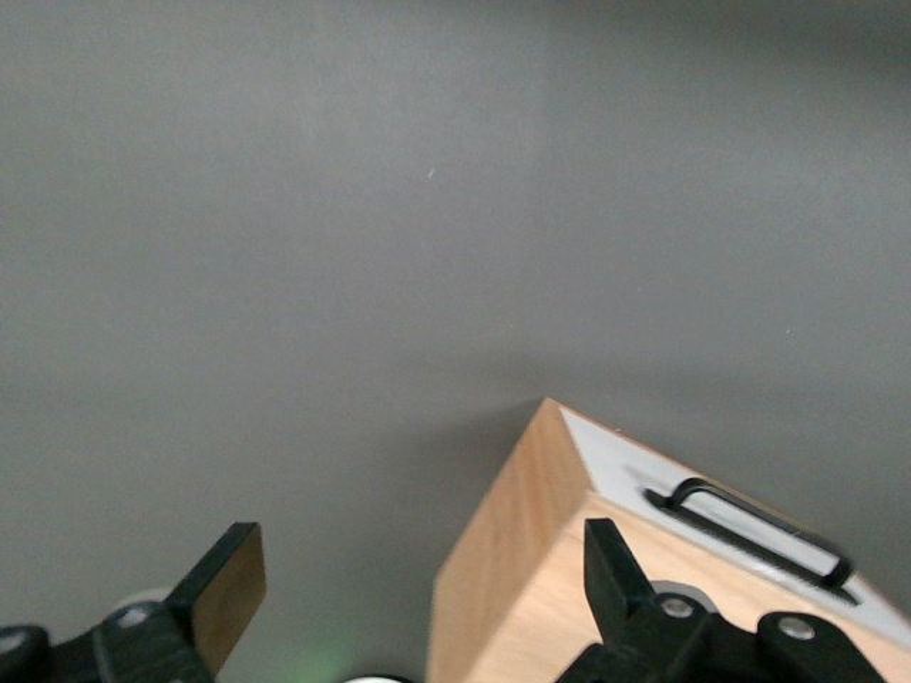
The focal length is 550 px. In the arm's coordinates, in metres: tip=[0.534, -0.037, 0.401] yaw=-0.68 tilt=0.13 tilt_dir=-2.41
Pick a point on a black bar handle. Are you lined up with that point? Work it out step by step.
Black bar handle: at (669, 504)
Spot straight below the gripper: (457, 322)
Offset right in the image ≈ 0.169 m
Offset up in the image ≈ -0.120 m
Image right, in the arm's axes = (cos(yaw), sin(yaw)) = (cos(-0.68), sin(-0.68)) = (0.778, -0.629)
Image up, in the arm's axes = (-sin(yaw), cos(yaw)) = (0.629, 0.778)
Move = offset right * image right + offset up * image up = 0.169 * (0.778, -0.629) + (-0.120) * (0.629, 0.778) = (0.056, -0.200) m
New position = tip + move = (0.534, -0.037) + (0.056, -0.200) = (0.590, -0.237) m
Length of the move = sqrt(0.056^2 + (-0.200)^2) = 0.208 m
Lined up (within 0.02 m)? 0.208 >= 0.02, so no
